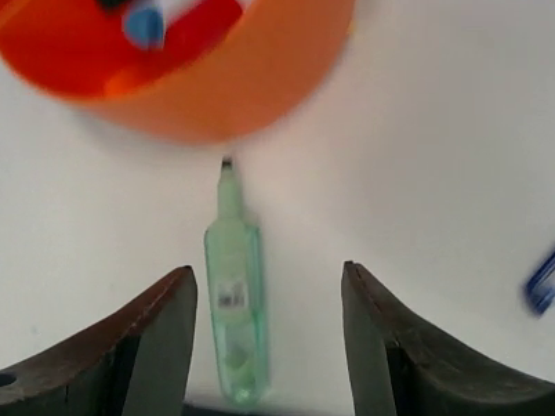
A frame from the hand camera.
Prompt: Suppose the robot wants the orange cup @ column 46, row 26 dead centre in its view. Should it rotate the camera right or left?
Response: left

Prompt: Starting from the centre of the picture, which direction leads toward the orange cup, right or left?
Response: left

